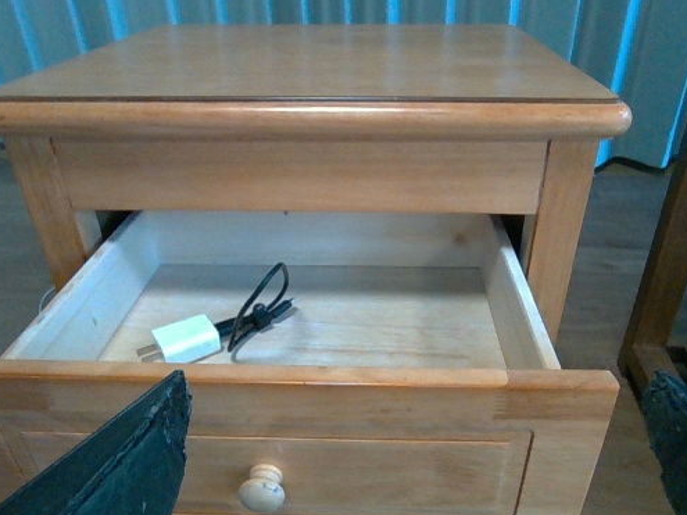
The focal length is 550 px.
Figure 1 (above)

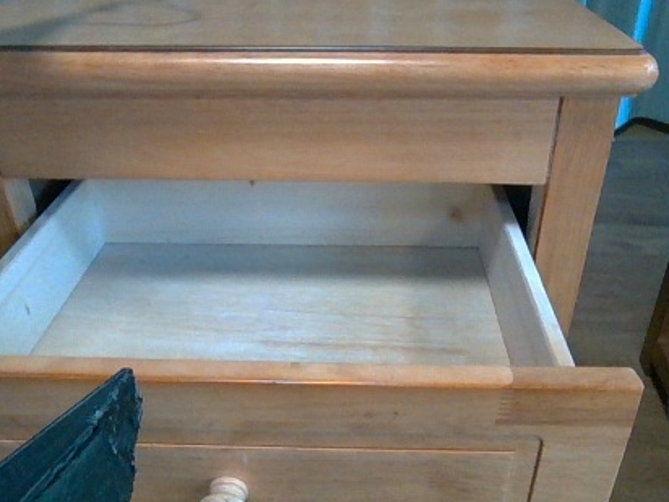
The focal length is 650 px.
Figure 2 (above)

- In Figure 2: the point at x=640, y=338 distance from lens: 93 centimeters
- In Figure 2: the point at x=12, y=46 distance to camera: 40 centimeters
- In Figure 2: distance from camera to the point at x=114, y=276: 53 centimeters
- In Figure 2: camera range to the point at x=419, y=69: 38 centimeters
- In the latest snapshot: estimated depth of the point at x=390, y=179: 43 centimeters
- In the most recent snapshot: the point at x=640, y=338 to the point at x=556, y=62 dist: 67 centimeters
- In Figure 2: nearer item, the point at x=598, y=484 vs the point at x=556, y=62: the point at x=598, y=484
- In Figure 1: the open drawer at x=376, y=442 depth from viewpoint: 30 centimeters
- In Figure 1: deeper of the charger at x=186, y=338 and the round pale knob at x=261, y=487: the charger
